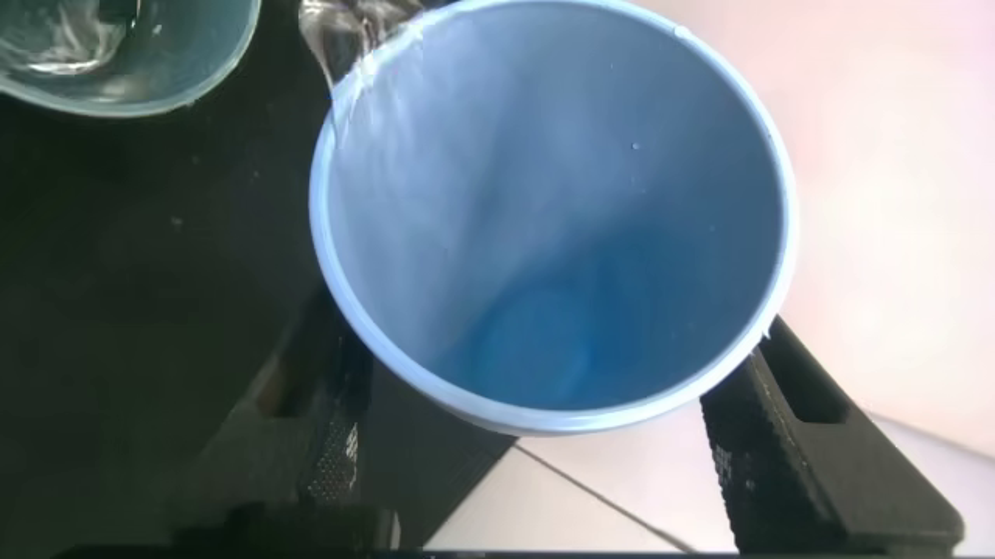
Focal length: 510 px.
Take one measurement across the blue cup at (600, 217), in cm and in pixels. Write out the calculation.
Physical size ≈ 7.5 cm
Endpoints: (311, 217), (793, 217)
Size in pixels = 793 - 311 = 482 px
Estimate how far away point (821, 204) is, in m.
0.390
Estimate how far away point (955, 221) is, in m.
0.352
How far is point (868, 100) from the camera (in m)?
0.339
